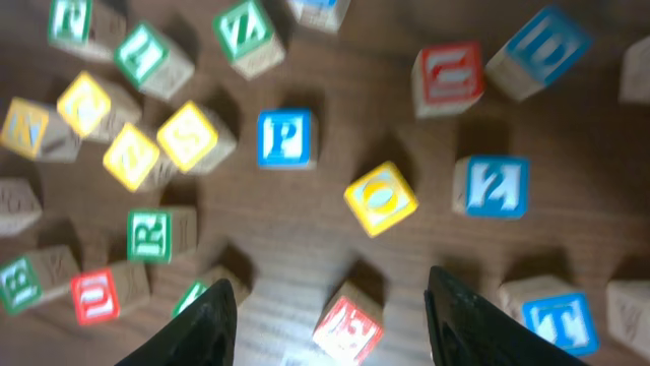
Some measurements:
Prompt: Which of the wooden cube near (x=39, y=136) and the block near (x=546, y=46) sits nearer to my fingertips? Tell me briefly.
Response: Pretty sure it's the block.

